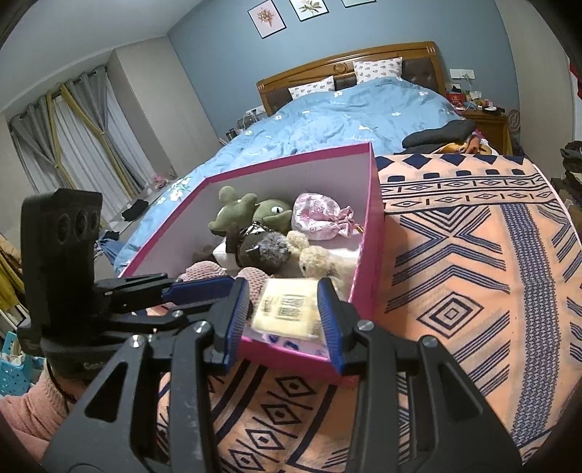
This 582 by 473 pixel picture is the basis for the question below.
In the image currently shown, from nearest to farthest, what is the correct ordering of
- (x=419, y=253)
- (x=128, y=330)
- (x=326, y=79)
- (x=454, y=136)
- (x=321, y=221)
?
1. (x=128, y=330)
2. (x=419, y=253)
3. (x=321, y=221)
4. (x=454, y=136)
5. (x=326, y=79)

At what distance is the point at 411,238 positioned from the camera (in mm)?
241

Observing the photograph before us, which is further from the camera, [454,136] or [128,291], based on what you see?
[454,136]

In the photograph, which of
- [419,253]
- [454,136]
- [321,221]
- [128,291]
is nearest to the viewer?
[128,291]

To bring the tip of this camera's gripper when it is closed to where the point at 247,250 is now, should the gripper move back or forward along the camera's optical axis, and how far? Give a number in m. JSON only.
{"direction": "forward", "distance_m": 0.119}

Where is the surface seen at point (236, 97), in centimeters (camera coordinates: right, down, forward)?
(-52.4, -152.6, 225.6)

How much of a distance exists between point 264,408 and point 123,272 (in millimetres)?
241

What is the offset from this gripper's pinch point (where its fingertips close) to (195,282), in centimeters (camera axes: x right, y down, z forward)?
(-6.8, 0.6, 3.1)

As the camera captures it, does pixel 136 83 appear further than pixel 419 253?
Yes

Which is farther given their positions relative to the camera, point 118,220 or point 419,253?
point 118,220

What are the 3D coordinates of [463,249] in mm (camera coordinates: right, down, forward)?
(209, 24, 194)

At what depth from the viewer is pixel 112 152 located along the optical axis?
1.88 meters

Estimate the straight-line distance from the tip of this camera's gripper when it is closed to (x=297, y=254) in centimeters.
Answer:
11.5

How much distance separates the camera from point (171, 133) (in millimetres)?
2189

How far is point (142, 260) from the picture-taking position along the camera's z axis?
27.2 cm

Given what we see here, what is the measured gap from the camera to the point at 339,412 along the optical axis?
0.14m

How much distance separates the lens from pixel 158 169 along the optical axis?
2.36 meters

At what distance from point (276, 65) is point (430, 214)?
2.26 m

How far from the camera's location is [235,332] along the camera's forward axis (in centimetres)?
8.0

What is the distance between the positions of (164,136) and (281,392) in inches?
103.77

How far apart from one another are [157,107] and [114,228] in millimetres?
1432

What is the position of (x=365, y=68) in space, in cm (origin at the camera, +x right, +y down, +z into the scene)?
(64.9, -123.3, 132.0)

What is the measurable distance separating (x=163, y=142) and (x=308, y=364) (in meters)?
2.62

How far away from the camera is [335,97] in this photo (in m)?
1.30

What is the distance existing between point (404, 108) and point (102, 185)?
9.364 ft

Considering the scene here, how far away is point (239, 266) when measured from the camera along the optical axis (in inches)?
11.38

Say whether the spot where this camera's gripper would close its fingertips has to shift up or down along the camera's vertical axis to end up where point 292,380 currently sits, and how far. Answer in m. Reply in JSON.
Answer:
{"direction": "down", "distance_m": 0.107}
